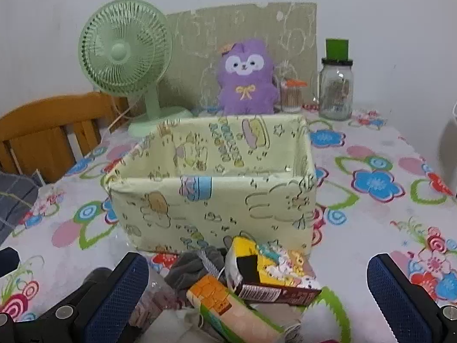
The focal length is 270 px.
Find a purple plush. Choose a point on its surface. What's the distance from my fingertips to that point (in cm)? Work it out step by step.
Where the fingertips would meet: at (259, 252), depth: about 12.9 cm
Purple plush: at (246, 68), depth: about 56.7 cm
Forward = object depth - fingertip depth = 56.7 - 12.9 = 43.8 cm
Right of the fingertips: about -2.6 cm
Down from the fingertips: about -29.0 cm
Straight-line distance = sqrt(forward^2 + right^2 + down^2) = sqrt(43.8^2 + (-2.6)^2 + (-29.0)^2) = 52.6 cm
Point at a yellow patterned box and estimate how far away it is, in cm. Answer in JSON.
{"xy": [200, 183], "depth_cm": 20.7}
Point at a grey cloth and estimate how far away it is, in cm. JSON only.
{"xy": [193, 264], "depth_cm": 21.7}
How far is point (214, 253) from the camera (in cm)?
22.1
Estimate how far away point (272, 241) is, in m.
0.238
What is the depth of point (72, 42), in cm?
59.8
